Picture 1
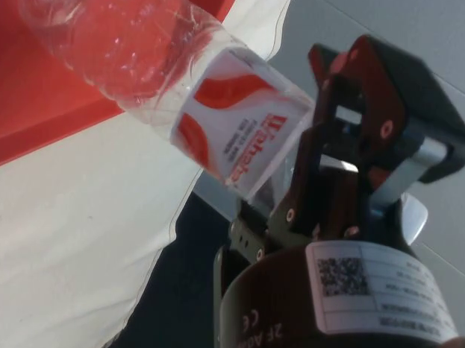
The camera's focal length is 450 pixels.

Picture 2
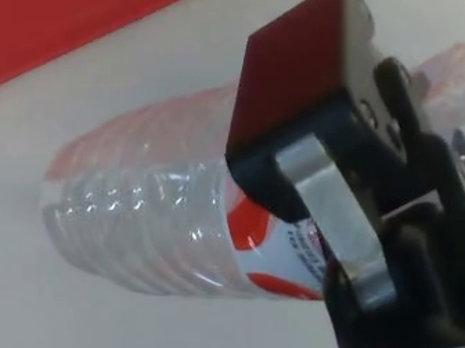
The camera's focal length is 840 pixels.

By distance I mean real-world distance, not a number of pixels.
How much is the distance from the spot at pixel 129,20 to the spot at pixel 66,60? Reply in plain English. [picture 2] Measured in 3D, the distance from the spot at pixel 129,20 to the spot at pixel 66,60 is 55 mm.
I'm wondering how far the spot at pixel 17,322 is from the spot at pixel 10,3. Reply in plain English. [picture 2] Taking depth into account, the spot at pixel 10,3 and the spot at pixel 17,322 are 259 mm apart.
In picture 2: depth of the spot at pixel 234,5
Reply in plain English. Looking through the camera, the spot at pixel 234,5 is about 473 mm away.
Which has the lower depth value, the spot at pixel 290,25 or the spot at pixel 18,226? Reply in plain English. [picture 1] Out of the spot at pixel 290,25 and the spot at pixel 18,226, closest to the camera is the spot at pixel 18,226.
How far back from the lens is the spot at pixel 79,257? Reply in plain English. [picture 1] In camera coordinates, the spot at pixel 79,257 has a depth of 560 mm.
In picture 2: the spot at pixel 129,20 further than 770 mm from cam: nope
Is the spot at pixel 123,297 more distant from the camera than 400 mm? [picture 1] yep
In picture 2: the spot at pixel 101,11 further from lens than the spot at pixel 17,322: nope
